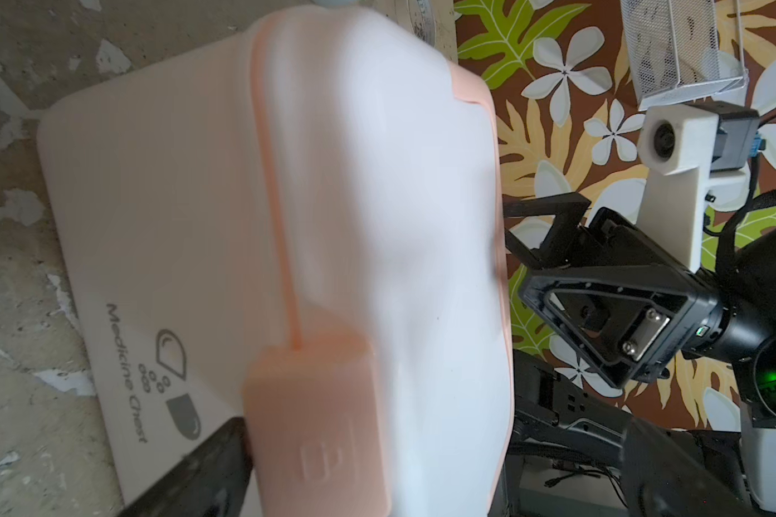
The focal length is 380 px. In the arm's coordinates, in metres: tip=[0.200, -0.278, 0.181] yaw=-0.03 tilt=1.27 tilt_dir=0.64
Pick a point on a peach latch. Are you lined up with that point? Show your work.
Peach latch: pixel (319, 443)
Where the gripper would land if it went straight down: (191, 405)
Offset right in the image: about -0.014 m (as if seen from straight overhead; perspective puts the point's pixel right of the landing spot)
Offset up in the image: about 0.001 m
Image right, in the arm's axes = (cos(yaw), sin(yaw)) = (cos(-0.03), sin(-0.03)) = (1.000, -0.030)
Image up, in the arm's axes = (-sin(yaw), cos(yaw)) = (0.030, 1.000)
Move = offset right * image right + offset up * image up = -0.014 * (1.000, -0.030) + 0.001 * (0.030, 1.000) = (-0.014, 0.001) m
Goal = tip + move = (0.200, -0.278) + (-0.014, 0.001) = (0.186, -0.277) m
Distance to move = sqrt((-0.014)^2 + 0.001^2) = 0.014 m
Lined up (within 0.02 m)? 0.014 < 0.02, so yes
